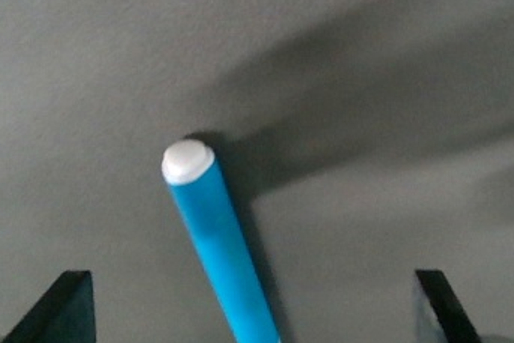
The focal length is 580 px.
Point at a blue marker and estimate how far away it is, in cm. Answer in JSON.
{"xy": [191, 168], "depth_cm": 15.0}
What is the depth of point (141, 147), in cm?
16.2
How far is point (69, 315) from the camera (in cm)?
13.6
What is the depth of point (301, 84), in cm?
14.4
